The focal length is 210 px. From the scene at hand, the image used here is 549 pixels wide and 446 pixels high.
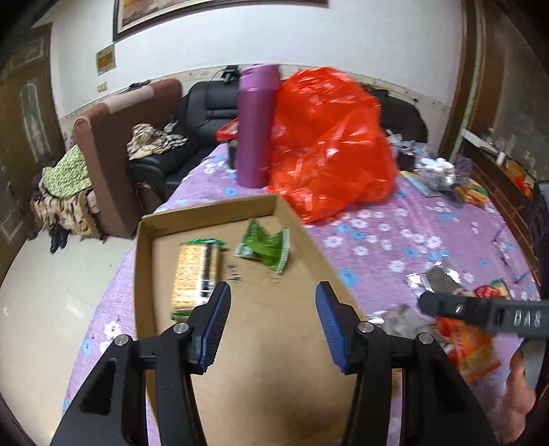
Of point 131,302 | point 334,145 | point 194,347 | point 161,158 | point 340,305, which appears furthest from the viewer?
point 161,158

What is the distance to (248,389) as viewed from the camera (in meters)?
0.154

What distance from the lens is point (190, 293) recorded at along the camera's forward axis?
199mm

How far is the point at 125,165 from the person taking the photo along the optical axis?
1.010m

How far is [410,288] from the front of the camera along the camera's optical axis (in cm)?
24.2

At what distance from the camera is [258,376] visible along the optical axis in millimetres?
165

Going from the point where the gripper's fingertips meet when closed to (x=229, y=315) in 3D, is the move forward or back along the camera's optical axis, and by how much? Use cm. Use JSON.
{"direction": "forward", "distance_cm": 7.7}

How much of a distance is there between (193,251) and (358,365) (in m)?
0.218

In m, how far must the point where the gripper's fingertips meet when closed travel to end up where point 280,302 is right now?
0.105

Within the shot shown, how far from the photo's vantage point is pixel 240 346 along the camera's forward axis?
7.27 inches

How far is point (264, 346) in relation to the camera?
187mm

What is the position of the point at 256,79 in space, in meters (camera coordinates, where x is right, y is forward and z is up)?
(-0.028, 0.264, 0.235)

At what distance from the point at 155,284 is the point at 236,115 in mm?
1386

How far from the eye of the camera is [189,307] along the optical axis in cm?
18.7

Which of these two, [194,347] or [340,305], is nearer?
[194,347]

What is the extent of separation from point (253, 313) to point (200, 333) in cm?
14.4

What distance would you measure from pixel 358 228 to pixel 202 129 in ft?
4.579

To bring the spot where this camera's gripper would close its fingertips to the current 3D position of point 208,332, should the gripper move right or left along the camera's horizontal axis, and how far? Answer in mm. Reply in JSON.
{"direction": "left", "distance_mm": 27}

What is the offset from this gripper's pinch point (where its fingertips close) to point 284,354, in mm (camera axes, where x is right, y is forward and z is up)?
(10, 52, -87)

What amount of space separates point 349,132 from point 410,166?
32.8 centimetres

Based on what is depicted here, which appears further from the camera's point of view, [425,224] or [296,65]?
[296,65]

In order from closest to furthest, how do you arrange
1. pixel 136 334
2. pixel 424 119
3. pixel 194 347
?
pixel 194 347 < pixel 136 334 < pixel 424 119

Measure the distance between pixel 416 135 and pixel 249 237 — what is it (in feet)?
5.316

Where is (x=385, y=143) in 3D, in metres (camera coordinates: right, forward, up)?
(0.203, 0.322, 0.159)

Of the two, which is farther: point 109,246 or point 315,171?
point 109,246

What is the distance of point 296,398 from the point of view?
0.150 metres

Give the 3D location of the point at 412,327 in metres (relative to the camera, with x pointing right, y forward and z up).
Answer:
(0.150, 0.175, -0.105)
